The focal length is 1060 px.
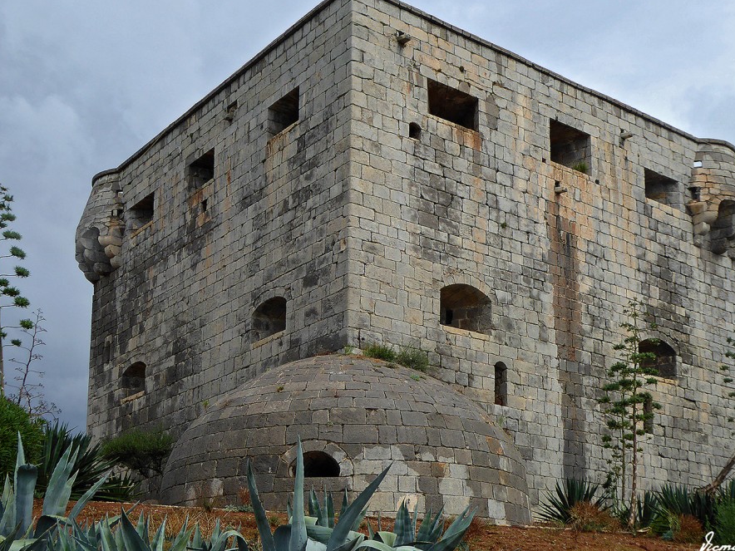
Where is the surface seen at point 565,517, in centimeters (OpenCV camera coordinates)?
(274, 334, 1468)

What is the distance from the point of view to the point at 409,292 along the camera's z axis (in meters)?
15.7

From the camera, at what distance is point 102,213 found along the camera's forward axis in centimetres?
2183

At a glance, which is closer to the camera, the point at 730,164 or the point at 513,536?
the point at 513,536

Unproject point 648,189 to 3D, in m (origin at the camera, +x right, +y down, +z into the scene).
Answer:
(5.54, -1.69, 20.92)

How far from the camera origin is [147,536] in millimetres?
7344

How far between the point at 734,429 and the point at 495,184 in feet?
22.6

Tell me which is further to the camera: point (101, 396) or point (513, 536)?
point (101, 396)

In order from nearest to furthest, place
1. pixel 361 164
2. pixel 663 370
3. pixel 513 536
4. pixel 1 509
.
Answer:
1. pixel 1 509
2. pixel 513 536
3. pixel 361 164
4. pixel 663 370

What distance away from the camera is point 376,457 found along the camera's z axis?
12711 mm

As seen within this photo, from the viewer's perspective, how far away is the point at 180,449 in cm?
1432

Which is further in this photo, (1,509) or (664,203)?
(664,203)

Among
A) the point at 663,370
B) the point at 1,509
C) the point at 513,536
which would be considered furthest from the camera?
the point at 663,370

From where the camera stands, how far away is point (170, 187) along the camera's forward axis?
2013 centimetres

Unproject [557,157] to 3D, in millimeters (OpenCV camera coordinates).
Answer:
(3514, -2184, 19654)

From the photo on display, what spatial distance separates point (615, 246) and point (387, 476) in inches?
314

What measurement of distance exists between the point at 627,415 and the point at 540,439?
1.51 m

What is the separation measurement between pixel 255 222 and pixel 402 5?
4.21m

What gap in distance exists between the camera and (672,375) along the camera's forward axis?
1902 cm

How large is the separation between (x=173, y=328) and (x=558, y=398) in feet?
22.6

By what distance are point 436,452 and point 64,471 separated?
558 centimetres

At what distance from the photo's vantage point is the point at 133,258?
21.0m

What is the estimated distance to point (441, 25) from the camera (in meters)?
17.4
